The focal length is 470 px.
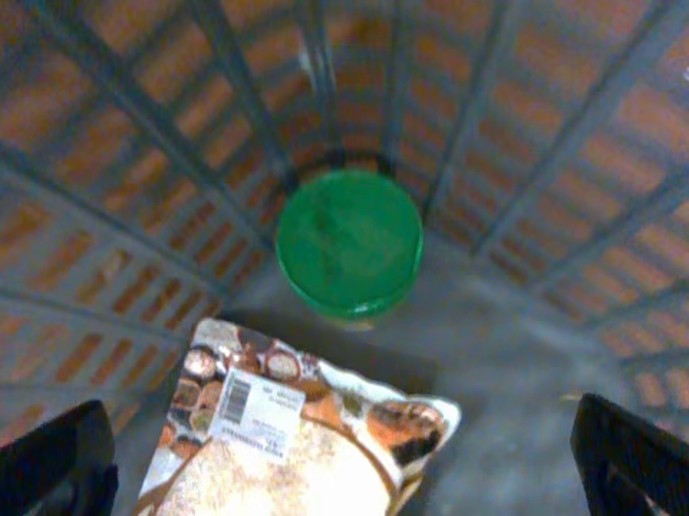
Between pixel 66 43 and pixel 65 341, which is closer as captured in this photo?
pixel 66 43

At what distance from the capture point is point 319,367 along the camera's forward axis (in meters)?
0.260

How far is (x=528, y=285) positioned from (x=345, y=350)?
10.9 centimetres

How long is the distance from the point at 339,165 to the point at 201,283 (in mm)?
93

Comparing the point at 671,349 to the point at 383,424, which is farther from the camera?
the point at 383,424

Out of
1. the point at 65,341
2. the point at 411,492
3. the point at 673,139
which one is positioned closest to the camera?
the point at 673,139

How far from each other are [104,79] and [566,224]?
0.566 ft

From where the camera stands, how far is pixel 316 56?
179 millimetres

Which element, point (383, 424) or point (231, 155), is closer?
point (231, 155)

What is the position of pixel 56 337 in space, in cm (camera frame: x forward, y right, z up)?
(17.3, -10.8, -3.0)

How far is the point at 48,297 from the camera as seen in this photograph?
158 mm

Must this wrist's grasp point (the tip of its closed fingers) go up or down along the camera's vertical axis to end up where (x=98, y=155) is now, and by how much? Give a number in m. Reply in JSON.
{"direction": "up", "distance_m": 0.065}

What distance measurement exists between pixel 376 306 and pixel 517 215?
0.076 metres

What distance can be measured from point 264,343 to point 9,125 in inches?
6.95

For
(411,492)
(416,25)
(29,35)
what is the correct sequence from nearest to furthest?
(29,35) < (416,25) < (411,492)

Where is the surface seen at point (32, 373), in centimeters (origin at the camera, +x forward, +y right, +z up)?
(17.4, -11.8, -4.4)

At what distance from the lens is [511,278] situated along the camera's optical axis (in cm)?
26.2

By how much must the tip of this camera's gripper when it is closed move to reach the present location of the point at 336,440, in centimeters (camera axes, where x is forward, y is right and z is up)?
(15.2, -0.3, -6.3)

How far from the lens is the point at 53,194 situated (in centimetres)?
13.6

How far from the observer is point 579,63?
128mm

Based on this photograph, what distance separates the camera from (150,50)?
0.132 m

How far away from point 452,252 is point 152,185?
6.77 inches

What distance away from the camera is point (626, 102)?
5.04 inches

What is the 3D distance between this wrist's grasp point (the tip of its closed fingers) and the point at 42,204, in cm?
10.8

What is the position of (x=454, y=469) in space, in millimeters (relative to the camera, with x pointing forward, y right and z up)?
(256, 61, -117)

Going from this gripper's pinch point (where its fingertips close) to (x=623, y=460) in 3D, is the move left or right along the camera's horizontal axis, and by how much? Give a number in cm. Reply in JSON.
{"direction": "right", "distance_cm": 4.9}

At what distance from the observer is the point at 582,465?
9.3 cm
